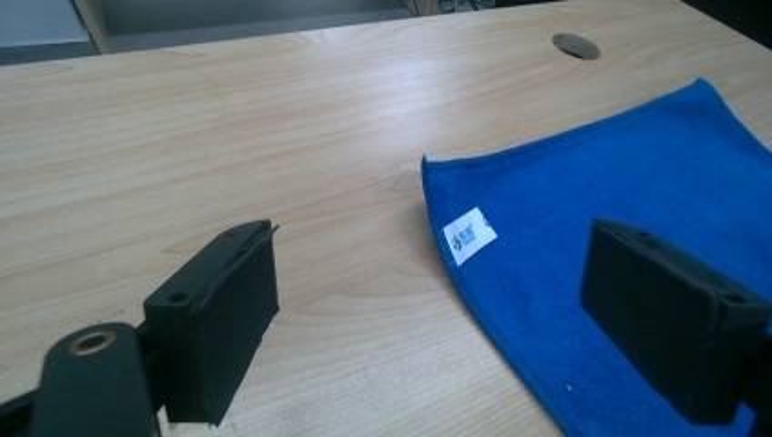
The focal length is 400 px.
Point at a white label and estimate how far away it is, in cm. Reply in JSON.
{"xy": [470, 235], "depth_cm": 21.5}
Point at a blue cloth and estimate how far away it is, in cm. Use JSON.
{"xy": [619, 182], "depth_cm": 26.9}
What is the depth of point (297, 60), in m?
0.31
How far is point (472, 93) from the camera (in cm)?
31.2
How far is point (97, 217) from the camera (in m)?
0.20
